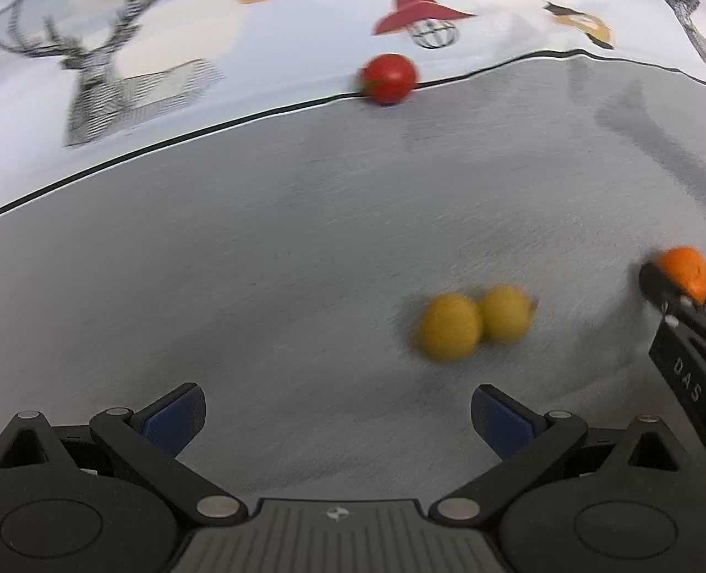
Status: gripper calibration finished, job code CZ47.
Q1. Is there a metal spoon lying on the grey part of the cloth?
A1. No, there is no spoon on the grey part of the cloth.

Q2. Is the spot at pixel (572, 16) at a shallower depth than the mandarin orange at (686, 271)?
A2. No.

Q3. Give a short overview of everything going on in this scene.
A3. A dark gripper with two open jaws faces a grey surface with a patterned white strip along the top. Two yellowish round fruits sit side by side near the middle, with a small red round item near the top edge. An orange round item is at the right, partly hidden by a black piece of equipment.

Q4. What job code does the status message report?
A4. The reported job code is CZ47.

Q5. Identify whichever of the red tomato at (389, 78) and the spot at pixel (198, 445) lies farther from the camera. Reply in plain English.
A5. The red tomato at (389, 78), by depth.

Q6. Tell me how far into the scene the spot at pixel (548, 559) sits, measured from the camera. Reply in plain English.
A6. Estimated at 4.2 cm.

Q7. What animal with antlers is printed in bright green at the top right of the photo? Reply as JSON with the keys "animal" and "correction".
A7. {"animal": "deer", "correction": "The antlered deer is printed in dark lines at the top left, not in bright green at the top right."}

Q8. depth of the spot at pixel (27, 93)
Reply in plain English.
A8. About 23.7 cm.

